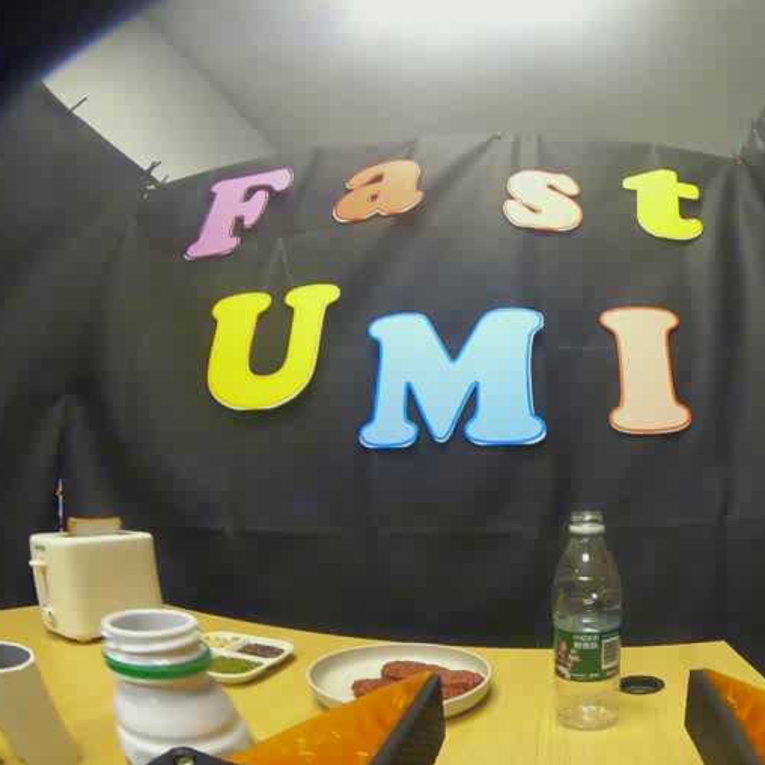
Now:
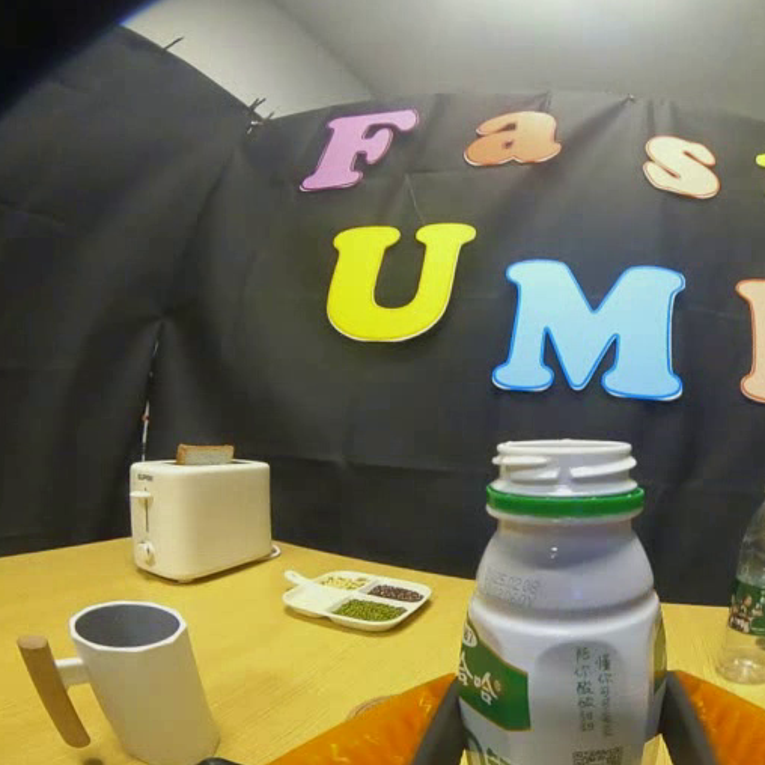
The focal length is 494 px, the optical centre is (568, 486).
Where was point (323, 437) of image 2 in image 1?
[209, 506]
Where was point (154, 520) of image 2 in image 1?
[51, 586]
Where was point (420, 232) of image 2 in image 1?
[289, 296]
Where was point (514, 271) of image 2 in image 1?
[376, 328]
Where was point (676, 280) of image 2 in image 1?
[535, 320]
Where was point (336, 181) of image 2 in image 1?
[216, 248]
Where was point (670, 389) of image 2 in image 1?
[534, 431]
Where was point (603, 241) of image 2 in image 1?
[463, 287]
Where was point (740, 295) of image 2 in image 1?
[605, 327]
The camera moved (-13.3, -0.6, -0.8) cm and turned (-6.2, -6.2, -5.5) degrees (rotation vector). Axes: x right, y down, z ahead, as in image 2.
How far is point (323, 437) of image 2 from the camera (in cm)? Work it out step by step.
In image 1: (209, 506)
Lens distortion: too large to triangulate
Estimated depth ≈ 86.5 cm
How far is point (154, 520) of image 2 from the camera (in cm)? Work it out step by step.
In image 1: (51, 586)
Lens distortion: too large to triangulate
Estimated depth ≈ 46.3 cm
